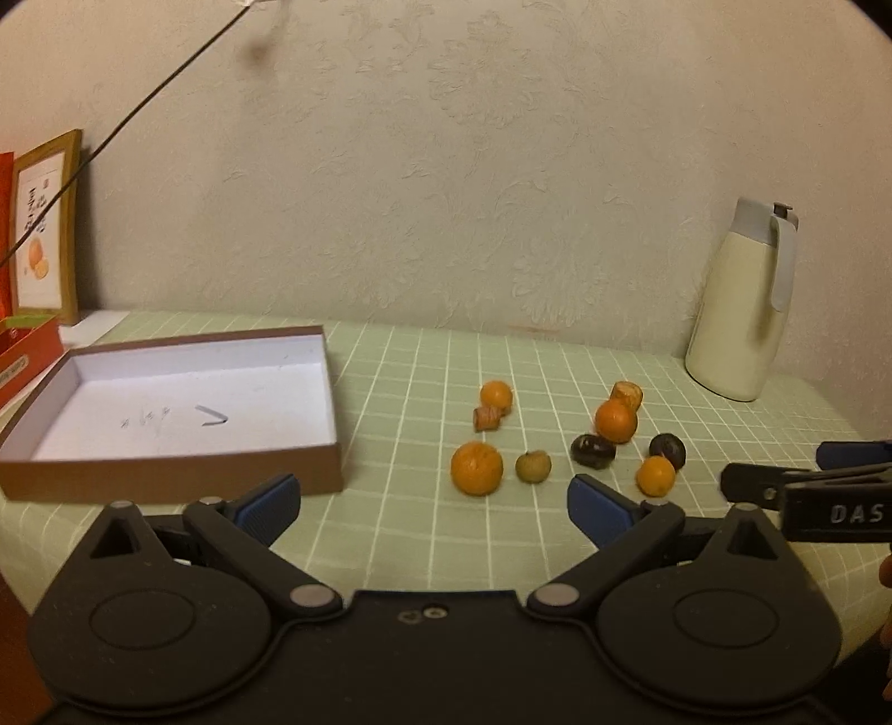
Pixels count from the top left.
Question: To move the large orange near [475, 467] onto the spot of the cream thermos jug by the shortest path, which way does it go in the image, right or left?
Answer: Right.

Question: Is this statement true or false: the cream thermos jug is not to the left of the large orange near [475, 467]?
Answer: True.

